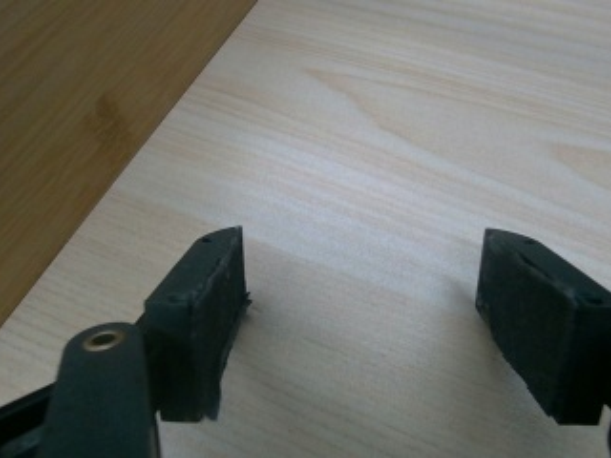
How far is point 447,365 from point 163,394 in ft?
0.215

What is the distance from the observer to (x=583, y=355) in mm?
62

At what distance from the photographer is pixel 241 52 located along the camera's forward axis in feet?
0.516

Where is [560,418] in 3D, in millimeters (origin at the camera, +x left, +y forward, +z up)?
(-42, 66, -31)

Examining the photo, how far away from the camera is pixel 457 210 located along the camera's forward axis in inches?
4.70

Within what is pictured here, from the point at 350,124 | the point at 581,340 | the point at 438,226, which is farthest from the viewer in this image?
the point at 350,124

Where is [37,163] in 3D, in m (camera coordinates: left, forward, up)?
(0.064, 0.103, 0.016)

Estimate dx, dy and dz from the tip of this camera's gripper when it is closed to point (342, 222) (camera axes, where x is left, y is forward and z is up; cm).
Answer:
(0.4, 0.8, 0.8)

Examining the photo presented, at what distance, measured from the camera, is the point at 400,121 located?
0.450 ft

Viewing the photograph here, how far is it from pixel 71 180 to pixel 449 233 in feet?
0.343

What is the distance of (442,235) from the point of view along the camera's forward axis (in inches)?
4.56

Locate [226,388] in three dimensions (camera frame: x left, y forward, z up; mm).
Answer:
(19, 99, -38)

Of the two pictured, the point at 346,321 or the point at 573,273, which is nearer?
the point at 573,273

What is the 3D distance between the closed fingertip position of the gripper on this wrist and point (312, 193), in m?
0.024

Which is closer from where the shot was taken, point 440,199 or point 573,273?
point 573,273

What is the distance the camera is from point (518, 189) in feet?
0.400

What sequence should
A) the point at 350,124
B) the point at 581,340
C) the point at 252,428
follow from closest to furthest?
the point at 581,340 → the point at 252,428 → the point at 350,124

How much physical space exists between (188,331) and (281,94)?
0.103 m

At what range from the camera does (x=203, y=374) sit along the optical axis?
68 millimetres

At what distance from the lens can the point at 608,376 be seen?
6.3cm

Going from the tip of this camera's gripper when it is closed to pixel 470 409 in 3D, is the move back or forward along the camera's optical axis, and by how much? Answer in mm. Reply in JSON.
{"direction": "back", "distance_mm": 18}

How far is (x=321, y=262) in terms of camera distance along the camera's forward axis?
0.113m

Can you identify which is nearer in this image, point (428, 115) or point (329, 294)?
point (329, 294)

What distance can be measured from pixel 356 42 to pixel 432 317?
10.9cm

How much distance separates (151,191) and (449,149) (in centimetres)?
9.3

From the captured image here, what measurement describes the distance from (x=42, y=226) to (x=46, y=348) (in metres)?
0.031

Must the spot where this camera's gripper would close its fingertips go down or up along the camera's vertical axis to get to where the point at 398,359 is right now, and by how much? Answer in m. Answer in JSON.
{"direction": "down", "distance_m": 0.025}
